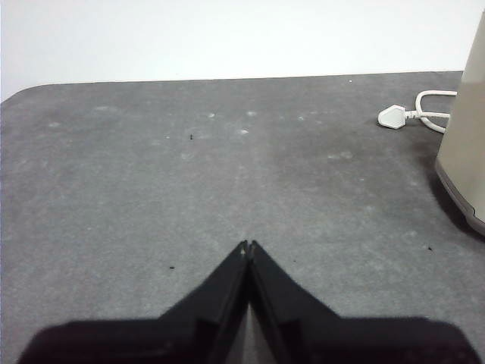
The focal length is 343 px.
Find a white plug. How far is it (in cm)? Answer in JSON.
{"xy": [394, 115], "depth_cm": 50.4}
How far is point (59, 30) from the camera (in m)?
0.645
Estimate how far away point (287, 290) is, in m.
0.091
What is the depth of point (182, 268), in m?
0.279
